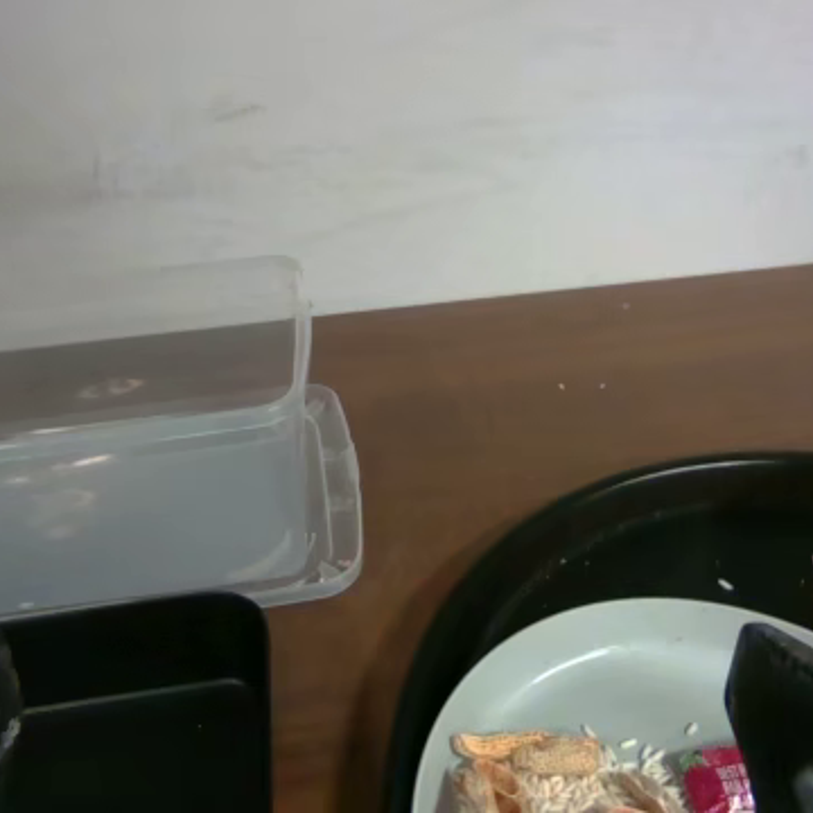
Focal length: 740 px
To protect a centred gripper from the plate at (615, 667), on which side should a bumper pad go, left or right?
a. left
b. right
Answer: b
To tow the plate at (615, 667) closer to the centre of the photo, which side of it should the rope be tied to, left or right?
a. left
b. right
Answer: a
